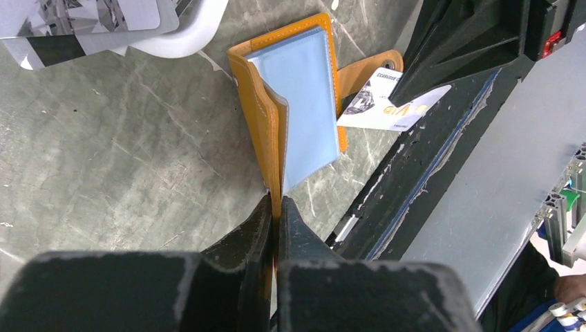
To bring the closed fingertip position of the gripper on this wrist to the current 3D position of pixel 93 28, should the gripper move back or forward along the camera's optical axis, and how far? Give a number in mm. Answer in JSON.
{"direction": "back", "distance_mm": 48}

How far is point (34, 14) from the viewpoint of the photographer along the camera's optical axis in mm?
92

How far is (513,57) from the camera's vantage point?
0.610 feet

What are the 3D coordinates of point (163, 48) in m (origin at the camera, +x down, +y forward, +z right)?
(-0.047, 0.116, -0.050)

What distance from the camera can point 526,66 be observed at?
0.36 metres

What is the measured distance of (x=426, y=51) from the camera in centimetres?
18.1

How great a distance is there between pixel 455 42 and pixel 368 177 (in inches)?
5.29

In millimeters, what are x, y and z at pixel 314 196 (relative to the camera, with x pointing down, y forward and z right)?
(23, 247, 18)

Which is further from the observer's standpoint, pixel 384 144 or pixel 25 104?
pixel 384 144

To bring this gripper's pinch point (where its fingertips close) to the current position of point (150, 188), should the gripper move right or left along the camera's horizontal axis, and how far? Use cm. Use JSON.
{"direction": "left", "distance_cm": 7.6}

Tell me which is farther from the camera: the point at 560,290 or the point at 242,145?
the point at 560,290

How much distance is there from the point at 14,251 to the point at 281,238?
0.15 meters

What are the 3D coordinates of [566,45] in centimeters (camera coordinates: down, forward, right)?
(-16.9, 41.1, 38.1)

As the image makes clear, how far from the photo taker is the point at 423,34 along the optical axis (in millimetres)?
181

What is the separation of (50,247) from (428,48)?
0.24 meters

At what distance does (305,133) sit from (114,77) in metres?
0.12

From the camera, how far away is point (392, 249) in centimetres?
33.5

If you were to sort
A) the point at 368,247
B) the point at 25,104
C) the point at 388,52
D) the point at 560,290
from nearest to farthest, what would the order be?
the point at 25,104, the point at 388,52, the point at 368,247, the point at 560,290

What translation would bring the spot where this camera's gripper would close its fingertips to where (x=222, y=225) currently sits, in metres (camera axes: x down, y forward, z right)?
(0.023, 0.059, -0.043)

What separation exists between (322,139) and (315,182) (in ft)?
0.14

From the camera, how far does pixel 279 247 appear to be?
0.09 metres

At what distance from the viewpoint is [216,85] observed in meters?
0.17

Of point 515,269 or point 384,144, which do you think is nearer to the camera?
point 384,144

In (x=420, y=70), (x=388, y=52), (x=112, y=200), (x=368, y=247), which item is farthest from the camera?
(x=368, y=247)

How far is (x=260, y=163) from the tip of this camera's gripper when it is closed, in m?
0.06

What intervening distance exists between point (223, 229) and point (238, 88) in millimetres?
97

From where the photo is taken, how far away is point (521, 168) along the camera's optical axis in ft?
1.56
